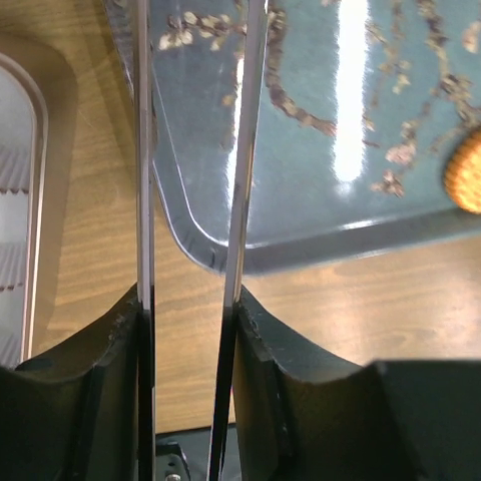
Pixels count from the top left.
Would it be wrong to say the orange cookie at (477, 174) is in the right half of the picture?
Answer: no
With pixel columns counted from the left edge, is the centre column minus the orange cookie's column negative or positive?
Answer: negative
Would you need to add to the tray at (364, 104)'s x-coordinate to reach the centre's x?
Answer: no
